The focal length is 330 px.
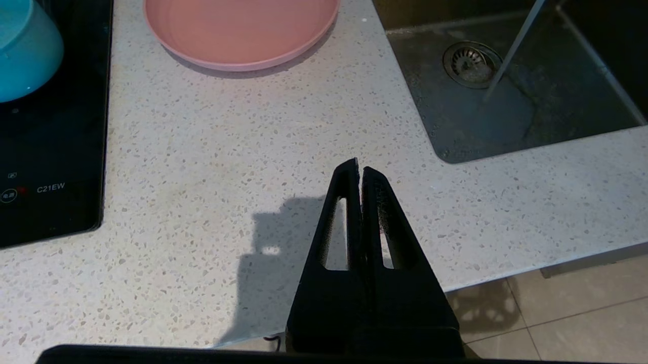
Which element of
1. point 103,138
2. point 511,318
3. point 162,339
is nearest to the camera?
point 162,339

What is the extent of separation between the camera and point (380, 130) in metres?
0.30

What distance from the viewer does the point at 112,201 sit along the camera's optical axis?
0.27 meters

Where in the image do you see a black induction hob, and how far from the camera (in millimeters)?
[51, 151], 283 millimeters

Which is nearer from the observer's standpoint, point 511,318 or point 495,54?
point 495,54

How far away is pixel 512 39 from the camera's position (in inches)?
26.39

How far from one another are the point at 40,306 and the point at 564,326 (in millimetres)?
1212

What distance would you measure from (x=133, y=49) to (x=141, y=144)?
11.6 cm

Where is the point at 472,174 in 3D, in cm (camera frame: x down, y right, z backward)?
(-1.1, 13.0, -28.8)

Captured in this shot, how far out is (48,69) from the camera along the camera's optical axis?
0.959 feet

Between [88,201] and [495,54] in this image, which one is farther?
[495,54]

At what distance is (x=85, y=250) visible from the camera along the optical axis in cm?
25.4

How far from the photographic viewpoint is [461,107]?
0.59 meters

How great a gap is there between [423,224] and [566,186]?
0.443ft

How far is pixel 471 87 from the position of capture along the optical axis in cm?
61.3

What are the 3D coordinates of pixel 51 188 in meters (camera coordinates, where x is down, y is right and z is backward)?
(0.002, -0.224, -0.269)

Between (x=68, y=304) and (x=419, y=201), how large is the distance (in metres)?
0.28

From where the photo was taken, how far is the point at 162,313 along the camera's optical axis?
0.24 metres
